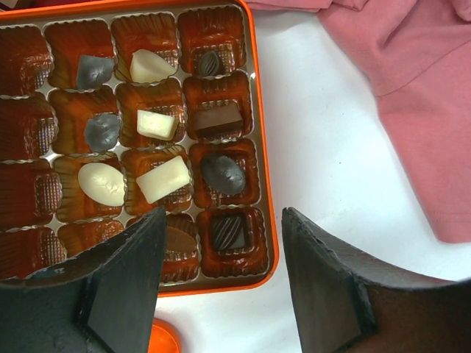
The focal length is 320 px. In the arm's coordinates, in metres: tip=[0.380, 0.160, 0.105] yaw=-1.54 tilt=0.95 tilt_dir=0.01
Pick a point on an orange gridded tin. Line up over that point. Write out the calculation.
Orange gridded tin: pixel (36, 220)
Spot straight below the gripper: (221, 208)
Error right in the image ≈ -0.125 m
Error up in the image ≈ -0.009 m
Image right, in the arm's axes = (cos(yaw), sin(yaw)) = (cos(-1.54), sin(-1.54)) = (0.031, -1.000)
Image up, in the arm's axes = (-sin(yaw), cos(yaw)) = (1.000, 0.031)
Move = error right × image right + error up × image up = -0.125 × (0.031, -1.000) + (-0.009) × (1.000, 0.031) = (-0.013, 0.125) m
Target = tip + move = (0.380, 0.160) + (-0.013, 0.125) = (0.367, 0.285) m
Length of the move = √((-0.013)² + 0.125²) = 0.126 m
Lined up before moving (within 0.02 m)? 0.126 ≥ 0.02, so no
